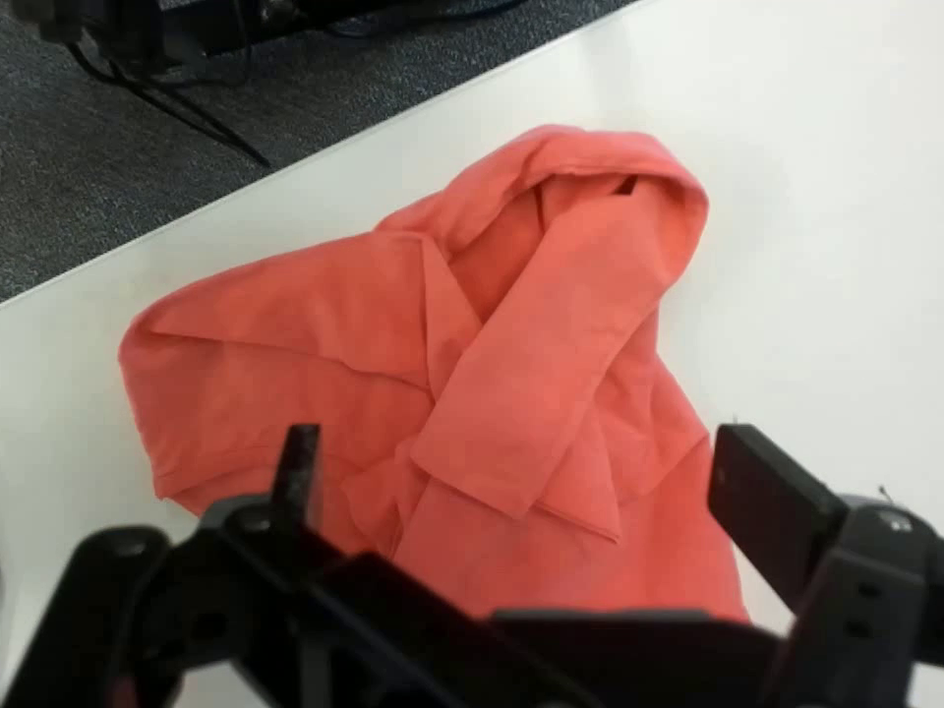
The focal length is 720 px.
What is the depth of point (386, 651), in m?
0.082
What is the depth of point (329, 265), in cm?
37.2
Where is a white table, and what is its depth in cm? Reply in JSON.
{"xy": [853, 216], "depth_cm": 37.1}
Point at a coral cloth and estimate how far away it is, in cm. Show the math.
Location: (489, 413)
Endpoints: (135, 423), (670, 371)
Span in the image = √((670 - 135)² + (423 - 371)²) = 538 px
Actual span ≈ 29.2 cm
Depth = focal length × actual span / span in the image = 720 × 29.2 / 538 = 39.1 cm
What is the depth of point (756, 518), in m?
0.139
